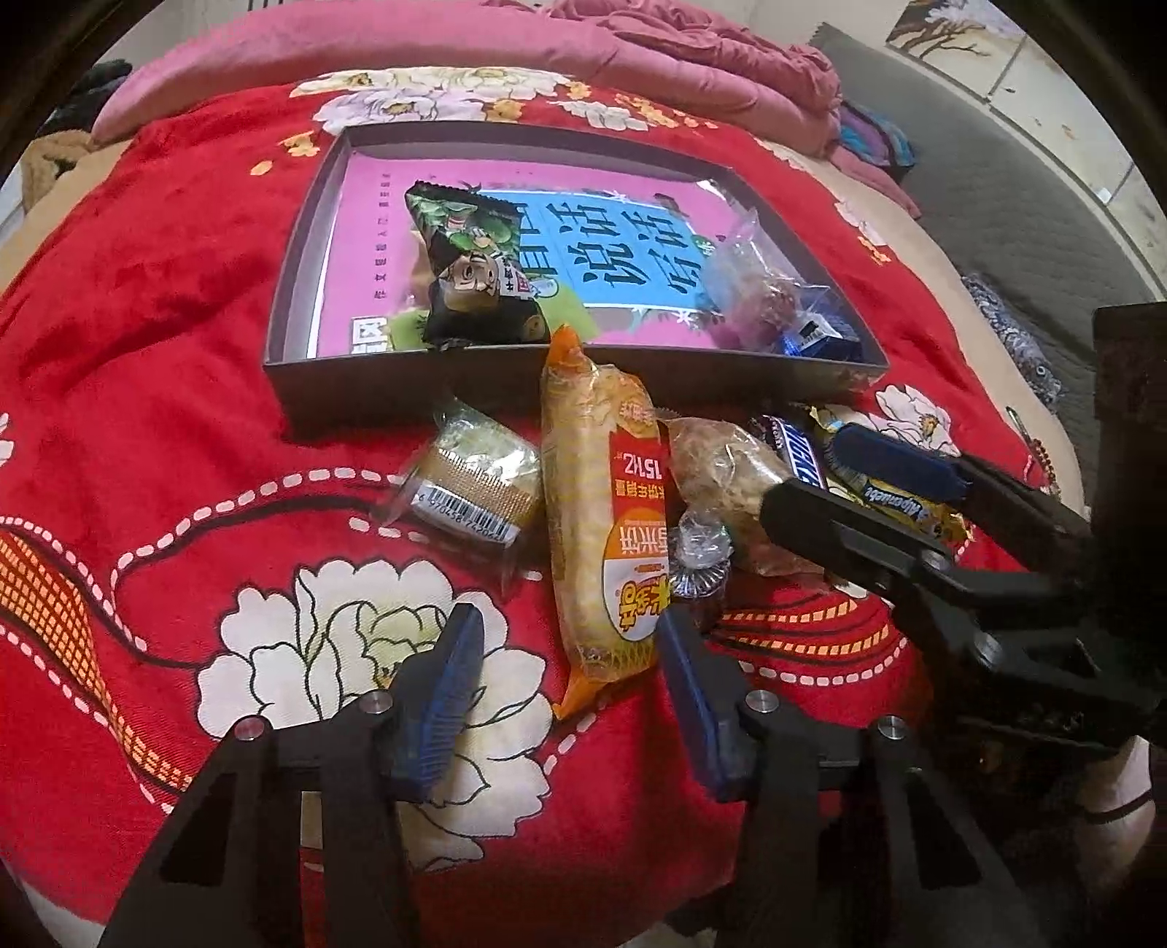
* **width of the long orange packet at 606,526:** 3 cm.
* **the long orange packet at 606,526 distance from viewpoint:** 11 cm.
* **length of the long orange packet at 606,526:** 9 cm.
